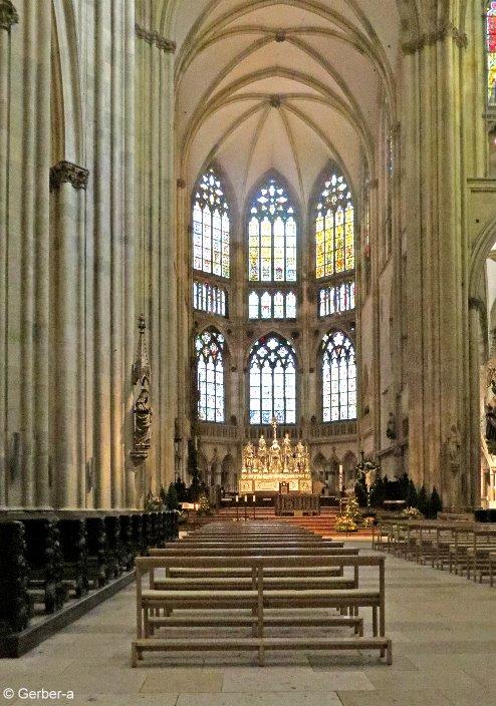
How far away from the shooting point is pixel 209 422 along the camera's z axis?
57.3 metres

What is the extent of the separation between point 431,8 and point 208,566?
33462 mm

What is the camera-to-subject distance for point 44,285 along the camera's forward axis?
1312 cm

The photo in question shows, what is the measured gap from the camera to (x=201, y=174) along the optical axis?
57.1m

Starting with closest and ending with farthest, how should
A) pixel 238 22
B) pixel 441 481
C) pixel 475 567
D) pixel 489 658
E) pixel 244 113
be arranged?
pixel 489 658, pixel 475 567, pixel 441 481, pixel 238 22, pixel 244 113

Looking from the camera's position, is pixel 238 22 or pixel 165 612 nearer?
pixel 165 612

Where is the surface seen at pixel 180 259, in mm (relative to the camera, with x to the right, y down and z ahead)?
(-3514, -4867, 51125)

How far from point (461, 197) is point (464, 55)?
5.46 m

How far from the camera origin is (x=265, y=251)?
202 feet

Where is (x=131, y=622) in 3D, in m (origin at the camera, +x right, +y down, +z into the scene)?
(-1.00, 2.31, 8.46)

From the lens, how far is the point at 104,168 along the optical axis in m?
20.3

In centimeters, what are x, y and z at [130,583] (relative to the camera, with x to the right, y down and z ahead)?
(-152, 298, 1273)

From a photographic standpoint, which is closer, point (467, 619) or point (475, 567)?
point (467, 619)

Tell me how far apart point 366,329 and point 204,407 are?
1080 cm

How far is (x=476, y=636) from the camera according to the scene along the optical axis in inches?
292

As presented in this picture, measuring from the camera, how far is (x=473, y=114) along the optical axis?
1398 inches

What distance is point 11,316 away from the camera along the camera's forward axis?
12.5m

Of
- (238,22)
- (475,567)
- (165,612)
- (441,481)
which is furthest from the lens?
(238,22)

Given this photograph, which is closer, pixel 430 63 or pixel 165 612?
pixel 165 612

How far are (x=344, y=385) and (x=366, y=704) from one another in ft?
176

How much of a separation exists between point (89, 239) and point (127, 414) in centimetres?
401

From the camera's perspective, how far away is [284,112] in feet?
187

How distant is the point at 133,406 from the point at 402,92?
2305 cm
